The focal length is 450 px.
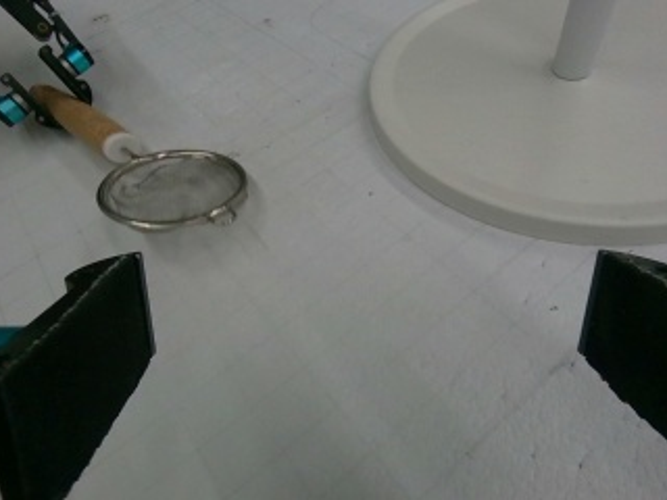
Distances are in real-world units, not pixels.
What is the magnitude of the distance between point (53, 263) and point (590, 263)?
244 millimetres

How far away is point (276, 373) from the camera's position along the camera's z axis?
171 mm

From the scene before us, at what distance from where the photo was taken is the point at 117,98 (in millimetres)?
300

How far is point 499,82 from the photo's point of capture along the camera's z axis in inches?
9.48

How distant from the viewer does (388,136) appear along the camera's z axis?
228mm

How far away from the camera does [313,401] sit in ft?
0.534

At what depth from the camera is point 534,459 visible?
143mm

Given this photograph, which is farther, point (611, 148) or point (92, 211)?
point (92, 211)

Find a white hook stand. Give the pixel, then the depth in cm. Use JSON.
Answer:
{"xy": [540, 134], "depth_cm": 21.3}

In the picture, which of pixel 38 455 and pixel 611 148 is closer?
pixel 38 455

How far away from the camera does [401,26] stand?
0.287 metres

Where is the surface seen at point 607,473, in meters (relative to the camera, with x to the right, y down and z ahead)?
(0.083, 0.068, 0.139)

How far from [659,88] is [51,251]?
309 millimetres

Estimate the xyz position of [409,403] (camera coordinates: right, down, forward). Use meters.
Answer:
(0.026, 0.053, 0.158)

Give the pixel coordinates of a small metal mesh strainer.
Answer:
(171, 188)

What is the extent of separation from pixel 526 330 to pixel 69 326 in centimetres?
15.2

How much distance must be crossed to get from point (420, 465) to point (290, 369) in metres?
0.056

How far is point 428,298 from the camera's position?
182 mm

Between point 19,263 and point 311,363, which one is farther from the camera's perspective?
point 19,263
